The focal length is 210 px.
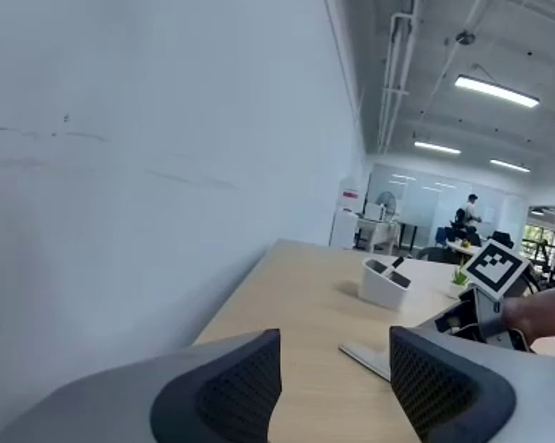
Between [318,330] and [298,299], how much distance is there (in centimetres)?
11.5

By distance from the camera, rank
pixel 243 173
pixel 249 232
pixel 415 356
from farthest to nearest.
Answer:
1. pixel 249 232
2. pixel 243 173
3. pixel 415 356

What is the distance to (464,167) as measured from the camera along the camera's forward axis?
3.616 meters

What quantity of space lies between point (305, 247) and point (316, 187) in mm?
867

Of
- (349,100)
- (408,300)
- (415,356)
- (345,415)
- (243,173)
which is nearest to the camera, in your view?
(415,356)

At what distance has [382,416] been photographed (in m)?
0.171

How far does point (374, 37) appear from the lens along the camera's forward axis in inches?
93.69

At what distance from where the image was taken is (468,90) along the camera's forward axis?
267.4cm

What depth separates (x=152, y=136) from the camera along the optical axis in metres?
0.430

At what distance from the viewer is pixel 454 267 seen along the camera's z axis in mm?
852

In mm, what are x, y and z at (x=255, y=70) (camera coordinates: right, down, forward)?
(-97, -506, 663)

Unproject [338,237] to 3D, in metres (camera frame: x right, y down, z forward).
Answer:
(0.775, 0.216, 2.706)

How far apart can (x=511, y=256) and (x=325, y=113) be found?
62.69 inches

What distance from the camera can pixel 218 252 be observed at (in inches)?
28.04

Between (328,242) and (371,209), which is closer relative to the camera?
(328,242)

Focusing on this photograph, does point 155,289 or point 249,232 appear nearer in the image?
point 155,289

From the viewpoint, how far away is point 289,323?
1.201ft

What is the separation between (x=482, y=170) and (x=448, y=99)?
6.011 feet

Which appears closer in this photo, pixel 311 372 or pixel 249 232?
pixel 311 372

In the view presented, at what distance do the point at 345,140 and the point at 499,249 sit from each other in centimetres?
258.4

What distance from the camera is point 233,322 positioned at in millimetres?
355

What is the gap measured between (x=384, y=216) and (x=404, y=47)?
2537 millimetres

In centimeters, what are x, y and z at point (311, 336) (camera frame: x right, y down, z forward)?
(4.8, 19.1, 33.1)
